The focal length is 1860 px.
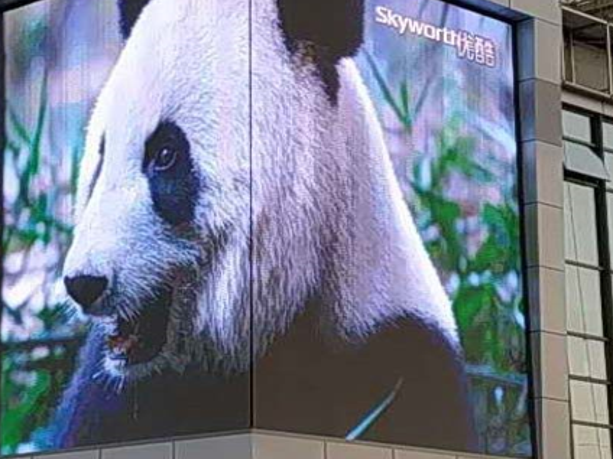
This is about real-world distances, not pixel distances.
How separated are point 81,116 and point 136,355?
4.10 m

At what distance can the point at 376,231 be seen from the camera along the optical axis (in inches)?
1124

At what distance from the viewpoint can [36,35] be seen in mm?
30100

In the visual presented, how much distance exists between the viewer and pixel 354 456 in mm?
27040

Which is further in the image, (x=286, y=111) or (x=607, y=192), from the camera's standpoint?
(x=607, y=192)

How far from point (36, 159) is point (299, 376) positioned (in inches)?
233

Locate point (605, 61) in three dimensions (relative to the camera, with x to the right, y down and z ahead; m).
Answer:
(5.58, -3.15, 34.97)

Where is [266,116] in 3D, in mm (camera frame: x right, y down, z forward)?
(-587, -1676, 27412)

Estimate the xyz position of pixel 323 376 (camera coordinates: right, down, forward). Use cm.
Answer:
(24, 214, 2723)

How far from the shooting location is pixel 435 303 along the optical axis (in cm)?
2923

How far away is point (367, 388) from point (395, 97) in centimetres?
473

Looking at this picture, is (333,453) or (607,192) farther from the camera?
(607,192)

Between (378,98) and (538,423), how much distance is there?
5.95 meters

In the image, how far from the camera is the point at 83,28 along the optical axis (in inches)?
1161

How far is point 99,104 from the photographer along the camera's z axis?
28.8m

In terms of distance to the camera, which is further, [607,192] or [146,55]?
[607,192]

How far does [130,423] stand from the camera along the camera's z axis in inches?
1073

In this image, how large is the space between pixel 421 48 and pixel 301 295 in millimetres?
5154

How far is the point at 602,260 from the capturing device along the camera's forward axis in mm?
33963

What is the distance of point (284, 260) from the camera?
2712 cm

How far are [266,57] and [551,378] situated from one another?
7.44 metres
